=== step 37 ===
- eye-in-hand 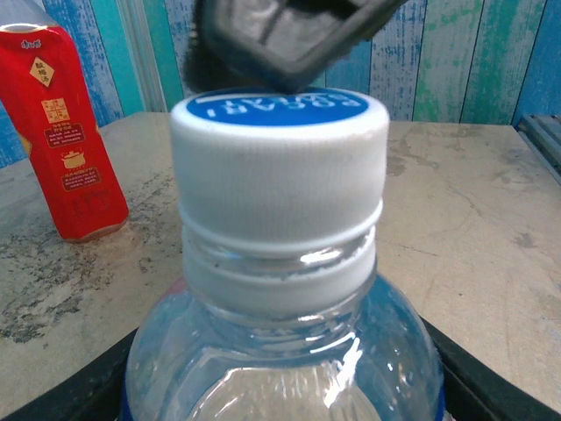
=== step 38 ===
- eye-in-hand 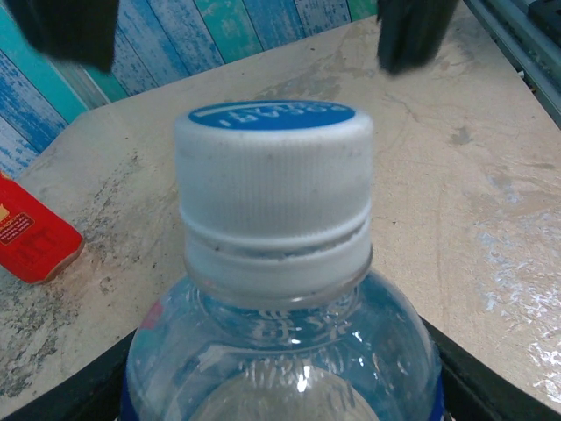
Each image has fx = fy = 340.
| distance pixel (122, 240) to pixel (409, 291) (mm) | 262 |
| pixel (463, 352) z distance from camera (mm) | 69 |
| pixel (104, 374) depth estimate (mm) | 63 |
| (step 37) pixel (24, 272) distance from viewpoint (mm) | 279 |
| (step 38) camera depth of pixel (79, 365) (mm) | 237 |
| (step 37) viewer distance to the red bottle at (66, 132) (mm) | 272 |
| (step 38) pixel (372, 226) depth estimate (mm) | 230 |
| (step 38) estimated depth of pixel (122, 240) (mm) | 326 |
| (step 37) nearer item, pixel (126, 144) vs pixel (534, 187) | pixel (534, 187) |
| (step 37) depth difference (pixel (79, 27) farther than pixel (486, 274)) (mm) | 355 |
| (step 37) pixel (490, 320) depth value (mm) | 212 |
